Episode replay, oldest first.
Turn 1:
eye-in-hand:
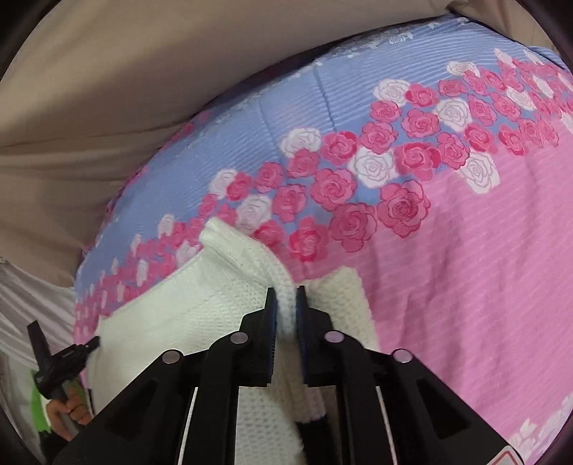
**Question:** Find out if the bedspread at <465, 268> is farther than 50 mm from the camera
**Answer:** Yes.

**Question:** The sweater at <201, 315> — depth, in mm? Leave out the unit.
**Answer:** 164

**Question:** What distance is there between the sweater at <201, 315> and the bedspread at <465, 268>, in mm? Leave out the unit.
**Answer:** 190

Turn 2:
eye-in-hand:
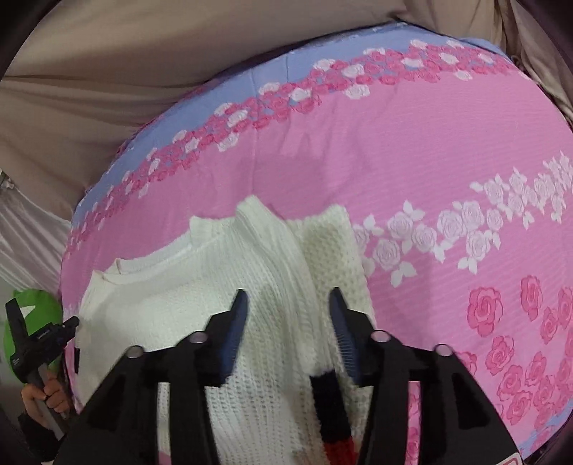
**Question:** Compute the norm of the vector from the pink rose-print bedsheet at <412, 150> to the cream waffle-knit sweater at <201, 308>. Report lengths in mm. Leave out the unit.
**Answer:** 238

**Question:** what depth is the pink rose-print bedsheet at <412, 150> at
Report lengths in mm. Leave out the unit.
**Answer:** 175

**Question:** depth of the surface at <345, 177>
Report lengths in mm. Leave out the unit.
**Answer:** 191

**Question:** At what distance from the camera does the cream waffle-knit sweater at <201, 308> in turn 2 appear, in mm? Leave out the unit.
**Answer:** 167

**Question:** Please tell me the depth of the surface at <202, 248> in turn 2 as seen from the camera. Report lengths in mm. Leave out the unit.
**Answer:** 210

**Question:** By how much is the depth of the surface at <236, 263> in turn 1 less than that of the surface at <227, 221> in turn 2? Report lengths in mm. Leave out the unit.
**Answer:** 60

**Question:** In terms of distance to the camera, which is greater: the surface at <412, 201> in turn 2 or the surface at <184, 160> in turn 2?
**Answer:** surface at <184, 160> in turn 2

